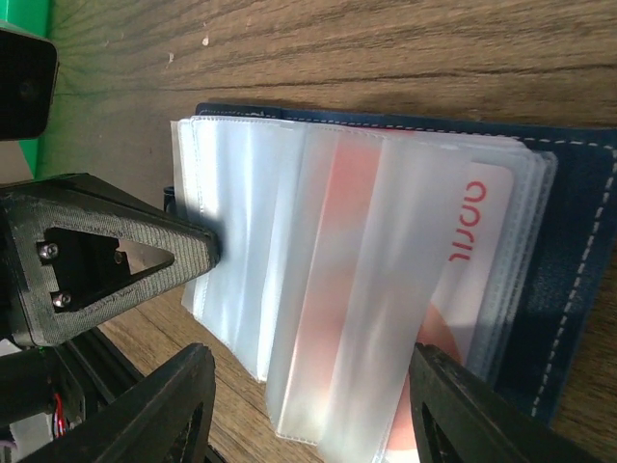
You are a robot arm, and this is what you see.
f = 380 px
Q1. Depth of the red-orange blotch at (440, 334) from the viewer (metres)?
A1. The camera is 0.093m from the red-orange blotch at (440, 334).

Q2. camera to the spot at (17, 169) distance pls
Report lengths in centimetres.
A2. I'd say 17.6cm.

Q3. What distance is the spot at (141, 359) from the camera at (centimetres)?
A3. The spot at (141, 359) sits about 24.9cm away.

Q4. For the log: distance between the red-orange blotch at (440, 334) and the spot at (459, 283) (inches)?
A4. Best guess: 0.6in.

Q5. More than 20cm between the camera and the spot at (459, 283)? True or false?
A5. false

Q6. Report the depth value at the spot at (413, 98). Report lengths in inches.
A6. Estimated at 4.2in.

